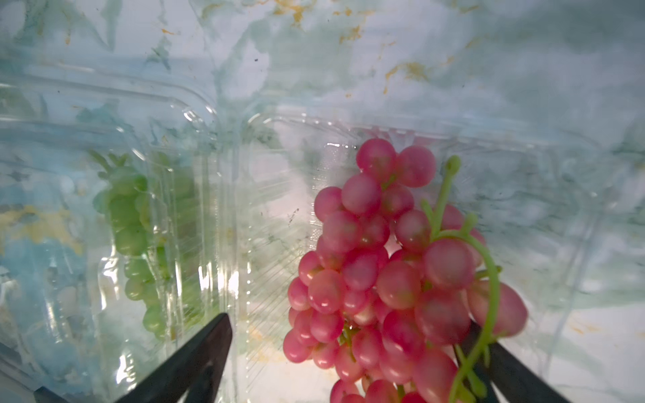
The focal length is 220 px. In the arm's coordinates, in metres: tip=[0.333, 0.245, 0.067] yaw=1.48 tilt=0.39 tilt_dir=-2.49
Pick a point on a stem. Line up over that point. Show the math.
Stem: pixel (484, 339)
Spot straight below the gripper: (342, 308)
Offset right in the picture ≈ 0.052 m
Offset up in the picture ≈ 0.012 m (measured parallel to the ground, though from here the point appears below the landing spot)
Picture right, in the arm's axes = (cos(yaw), sin(yaw)) = (cos(1.48), sin(1.48)) = (0.091, 0.996)
Picture up, in the arm's axes = (-sin(yaw), cos(yaw)) = (-0.996, 0.091)
Move = offset right × picture right + offset up × picture up = 0.052 × (0.091, 0.996) + 0.012 × (-0.996, 0.091) = (-0.007, 0.053) m
Target = tip + move = (0.333, 0.245) + (-0.007, 0.053) = (0.326, 0.298) m
Distance to move = √((-0.007)² + 0.053²) = 0.053 m
Lined up before moving (within 0.02 m)? 0.053 ≥ 0.02, so no
